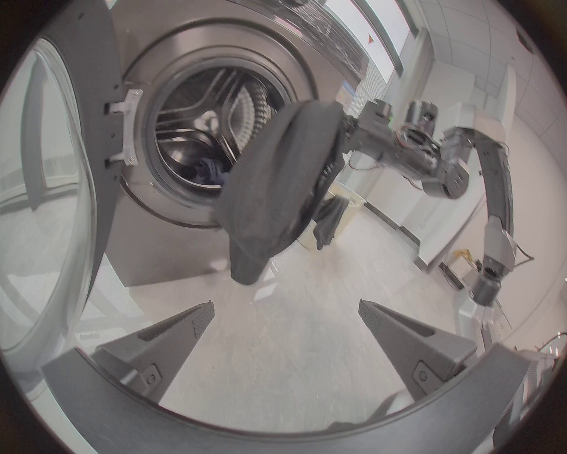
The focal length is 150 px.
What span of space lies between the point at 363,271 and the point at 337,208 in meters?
0.517

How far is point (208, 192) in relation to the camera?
0.374m

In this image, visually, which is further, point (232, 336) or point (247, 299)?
point (247, 299)

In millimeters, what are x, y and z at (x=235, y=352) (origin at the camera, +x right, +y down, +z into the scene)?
(-137, 360, 352)

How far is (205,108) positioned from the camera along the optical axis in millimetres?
387

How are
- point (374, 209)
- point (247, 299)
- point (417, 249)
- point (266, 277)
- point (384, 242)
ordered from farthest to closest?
point (374, 209)
point (417, 249)
point (384, 242)
point (266, 277)
point (247, 299)

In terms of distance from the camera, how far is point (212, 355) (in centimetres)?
32.0

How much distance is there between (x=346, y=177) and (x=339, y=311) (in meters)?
1.708

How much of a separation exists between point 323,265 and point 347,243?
1.346ft

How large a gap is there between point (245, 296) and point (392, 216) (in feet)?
7.872

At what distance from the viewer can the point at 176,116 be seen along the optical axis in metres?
0.359

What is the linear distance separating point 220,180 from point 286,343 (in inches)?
21.27

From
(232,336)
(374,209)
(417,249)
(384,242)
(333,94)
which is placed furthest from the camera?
(374,209)

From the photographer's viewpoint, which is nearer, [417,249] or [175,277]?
[175,277]

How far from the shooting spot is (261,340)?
0.406 metres

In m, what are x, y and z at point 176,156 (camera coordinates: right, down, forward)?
(-0.380, -0.250, 0.449)

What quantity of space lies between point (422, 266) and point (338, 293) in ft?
4.499

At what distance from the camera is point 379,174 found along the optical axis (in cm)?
196.1

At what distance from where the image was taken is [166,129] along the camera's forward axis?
372mm

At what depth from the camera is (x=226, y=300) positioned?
469 millimetres

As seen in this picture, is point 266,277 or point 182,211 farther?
point 266,277

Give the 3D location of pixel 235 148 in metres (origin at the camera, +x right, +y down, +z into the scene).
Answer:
(-0.188, -0.311, 0.553)

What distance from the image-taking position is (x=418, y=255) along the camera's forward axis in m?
1.339
